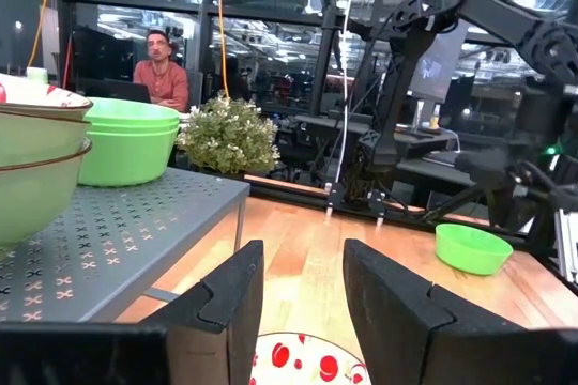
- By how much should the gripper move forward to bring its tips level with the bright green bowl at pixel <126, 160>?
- Approximately 0.180 m
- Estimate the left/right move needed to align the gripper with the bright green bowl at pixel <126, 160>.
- Left 0.126 m
